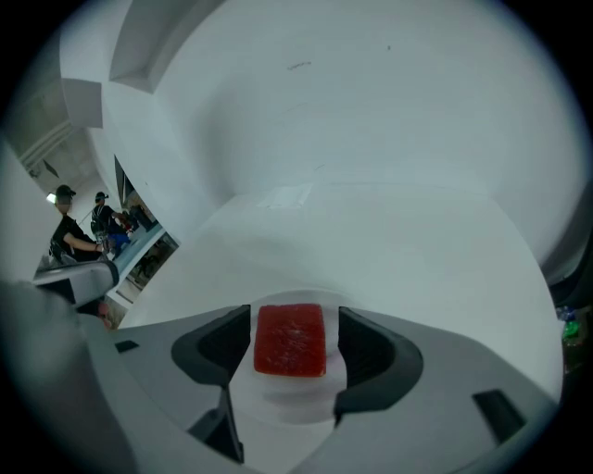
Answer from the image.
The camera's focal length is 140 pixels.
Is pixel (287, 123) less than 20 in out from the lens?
yes
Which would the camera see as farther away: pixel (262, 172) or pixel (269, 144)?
pixel (262, 172)
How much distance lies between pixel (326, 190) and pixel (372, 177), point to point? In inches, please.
4.4 in
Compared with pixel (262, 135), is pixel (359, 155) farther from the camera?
no
